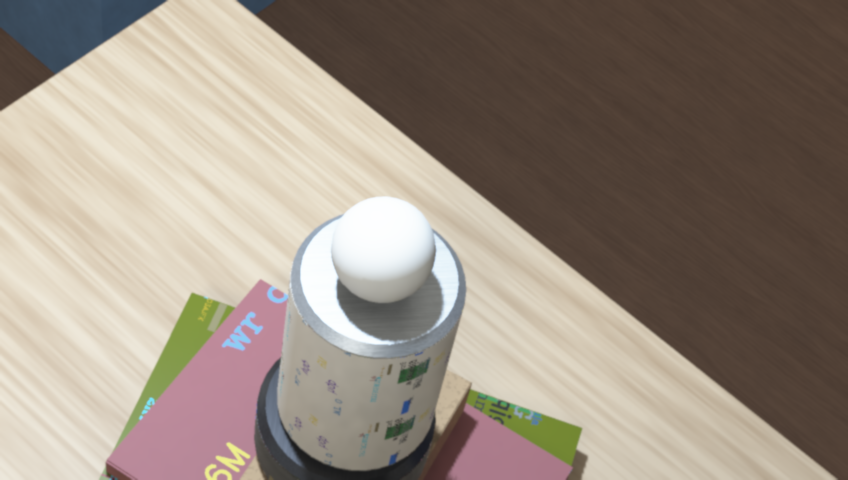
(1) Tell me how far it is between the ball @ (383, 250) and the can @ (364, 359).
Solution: Straight line: 5 cm.
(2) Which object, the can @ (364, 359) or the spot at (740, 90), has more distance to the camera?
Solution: The spot at (740, 90) is the farther one.
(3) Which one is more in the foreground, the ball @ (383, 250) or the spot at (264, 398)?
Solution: Closer: the ball @ (383, 250)
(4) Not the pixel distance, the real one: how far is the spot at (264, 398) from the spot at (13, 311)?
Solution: About 20 cm.
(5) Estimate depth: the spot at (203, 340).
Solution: Depth: 87 cm.
